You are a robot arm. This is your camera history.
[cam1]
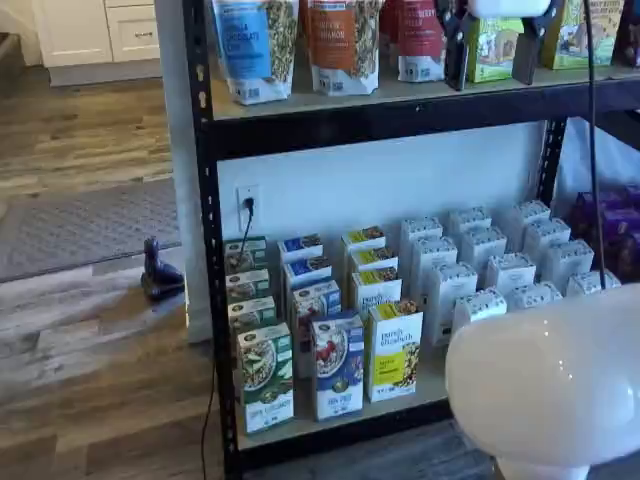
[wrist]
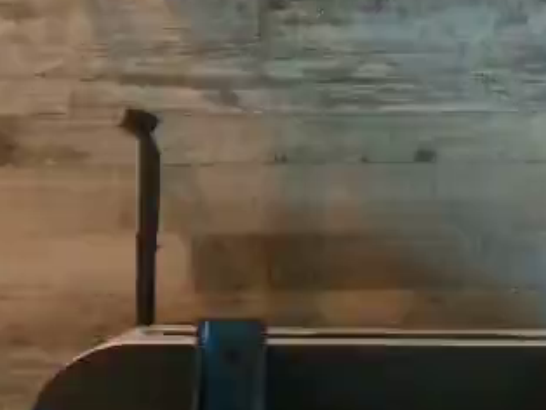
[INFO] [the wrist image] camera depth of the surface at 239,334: 0.65m
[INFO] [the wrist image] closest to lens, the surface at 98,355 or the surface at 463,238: the surface at 98,355
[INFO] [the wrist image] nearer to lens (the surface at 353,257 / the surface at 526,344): the surface at 526,344
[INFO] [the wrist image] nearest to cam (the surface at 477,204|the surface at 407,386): the surface at 407,386
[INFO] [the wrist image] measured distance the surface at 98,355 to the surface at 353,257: 0.37m
